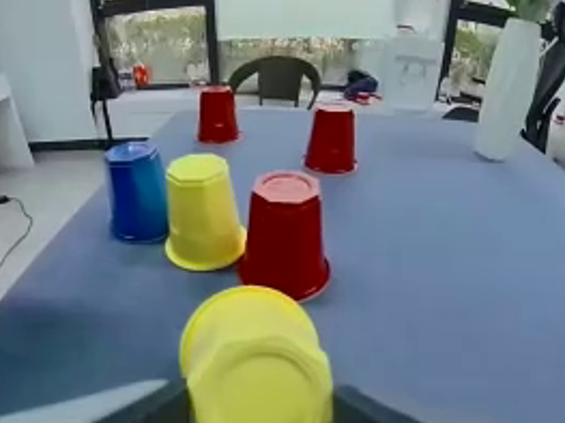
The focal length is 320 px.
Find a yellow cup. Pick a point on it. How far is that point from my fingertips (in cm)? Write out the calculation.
Where the fingertips would meet: pixel (241, 382), depth ≈ 10.7 cm
Yellow cup: pixel (254, 368), depth ≈ 9.2 cm
Forward = object depth − fingertip depth = 9.2 − 10.7 = -1.5 cm
Right of the fingertips ≈ 0.5 cm
Down from the fingertips ≈ -1.2 cm
Distance = √(forward² + right² + down²) = √((-1.5)² + 0.5² + (-1.2)²) = 2.0 cm
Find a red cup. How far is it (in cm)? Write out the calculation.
Position in the image: (284, 250)
Edges: (250, 227), (322, 240)
Apparent size = √((322 − 250)² + (240 − 227)²) = 73 px
True size ≈ 4.9 cm
Distance from the camera = focal length × true size / apparent size = 320 × 4.9 / 73 = 21.5 cm
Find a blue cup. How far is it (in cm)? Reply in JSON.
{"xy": [136, 164], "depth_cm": 26.3}
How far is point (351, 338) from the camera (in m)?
0.208
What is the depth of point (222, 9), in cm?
203.8
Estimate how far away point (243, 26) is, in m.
2.107
